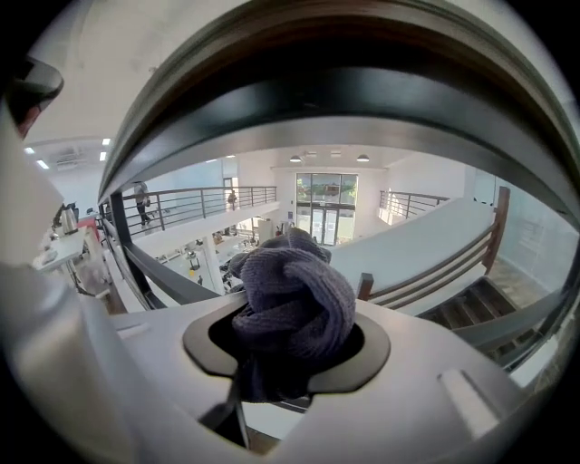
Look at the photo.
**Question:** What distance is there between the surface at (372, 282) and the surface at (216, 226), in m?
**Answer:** 3.222 m

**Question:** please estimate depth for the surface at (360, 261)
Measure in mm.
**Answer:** 1211 mm

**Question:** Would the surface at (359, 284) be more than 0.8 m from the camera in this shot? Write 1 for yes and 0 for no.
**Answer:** 1

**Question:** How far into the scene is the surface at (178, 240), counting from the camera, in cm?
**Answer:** 216.1 cm

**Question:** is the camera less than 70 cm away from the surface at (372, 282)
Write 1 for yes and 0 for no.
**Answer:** 0

